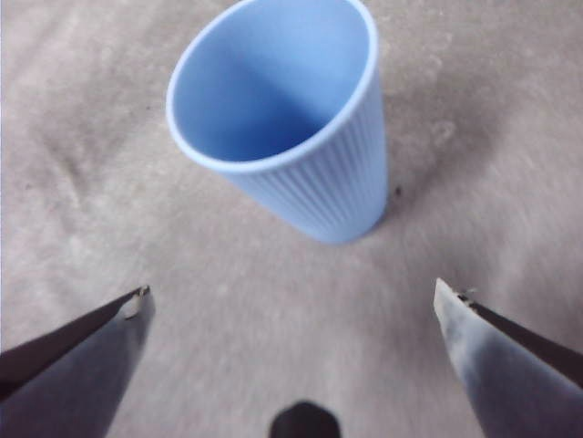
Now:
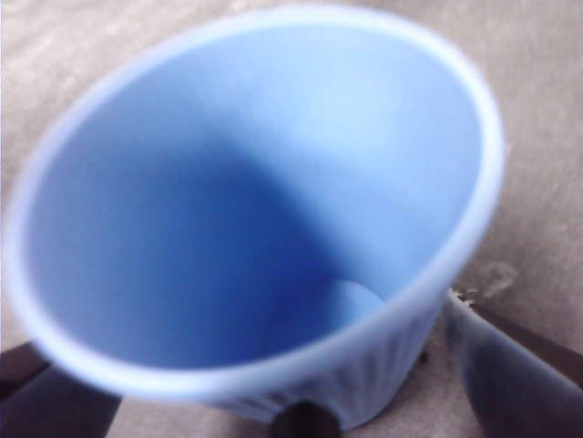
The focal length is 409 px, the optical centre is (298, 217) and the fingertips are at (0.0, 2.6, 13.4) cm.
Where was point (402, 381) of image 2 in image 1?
[384, 205]
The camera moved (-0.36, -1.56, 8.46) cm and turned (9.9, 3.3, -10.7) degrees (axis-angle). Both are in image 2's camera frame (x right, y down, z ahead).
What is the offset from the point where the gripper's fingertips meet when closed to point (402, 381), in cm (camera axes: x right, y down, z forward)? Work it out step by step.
Same point in image 1: (384, 205)
Lens distortion: small
With the camera's turn undone = (384, 205) rotated by (-9.9, -3.3, 10.7) degrees = (355, 290)
Disparity in y = 290 − 381 = -91 px
Pixels from centre = 290 − 217 = 73 px
Depth = (focal length × move down − pixels from centre × move ahead) ÷ disparity = (409 × (-1.56) − 73 × 8.46) ÷ (-91) = (-638.04 − 617.58) ÷ (-91) = -1255.62 ÷ (-91) = 13.8 cm
Right of the camera = (x − centre x) × depth ÷ focal length = (402 − 298) × 13.8 ÷ 409 = 3.5 cm
Down from the camera = (y − centre y) × depth ÷ focal length = (381 − 217) × 13.8 ÷ 409 = 5.5 cm
From the fingertips = (right, down, depth) − fingertips = (3.5, 5.5, 13.8) − (0.0, 2.6, 13.4) = (3.5, 2.9, 0.4) cm
Between the fingers? no
